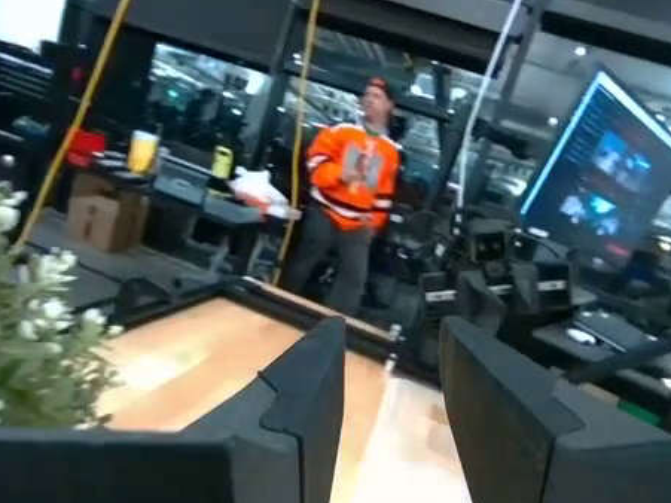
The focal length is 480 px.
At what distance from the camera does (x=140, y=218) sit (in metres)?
3.558

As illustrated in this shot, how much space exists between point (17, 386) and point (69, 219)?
3843 millimetres

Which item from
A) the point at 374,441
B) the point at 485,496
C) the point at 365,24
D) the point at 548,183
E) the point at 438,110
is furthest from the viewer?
the point at 438,110

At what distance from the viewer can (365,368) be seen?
0.796 m

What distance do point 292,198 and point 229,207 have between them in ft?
1.289

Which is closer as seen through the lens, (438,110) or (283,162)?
(438,110)

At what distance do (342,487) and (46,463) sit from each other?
0.477 m

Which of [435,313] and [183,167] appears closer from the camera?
[435,313]

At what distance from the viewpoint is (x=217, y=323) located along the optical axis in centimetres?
77.3

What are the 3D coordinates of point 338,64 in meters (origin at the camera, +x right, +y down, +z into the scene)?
(0.018, -1.006, 2.604)

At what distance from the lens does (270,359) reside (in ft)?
2.317

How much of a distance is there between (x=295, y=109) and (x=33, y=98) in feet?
5.412

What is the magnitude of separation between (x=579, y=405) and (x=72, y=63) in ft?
10.024

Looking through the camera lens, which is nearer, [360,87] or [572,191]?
[572,191]

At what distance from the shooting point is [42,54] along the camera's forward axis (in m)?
2.746

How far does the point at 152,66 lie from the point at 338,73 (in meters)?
1.176

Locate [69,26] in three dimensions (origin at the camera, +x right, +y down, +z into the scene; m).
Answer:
(-1.396, -1.183, 2.551)

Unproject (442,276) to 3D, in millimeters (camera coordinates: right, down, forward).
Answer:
(140, 32, 626)

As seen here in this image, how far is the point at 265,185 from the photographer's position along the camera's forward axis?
112.47 inches

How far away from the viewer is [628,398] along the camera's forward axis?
102.7 cm

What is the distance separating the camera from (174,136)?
9.864ft

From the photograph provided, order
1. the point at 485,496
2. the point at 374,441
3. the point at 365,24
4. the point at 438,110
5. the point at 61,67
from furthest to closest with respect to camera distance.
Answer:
the point at 61,67 → the point at 438,110 → the point at 365,24 → the point at 374,441 → the point at 485,496

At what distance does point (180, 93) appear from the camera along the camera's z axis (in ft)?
9.681
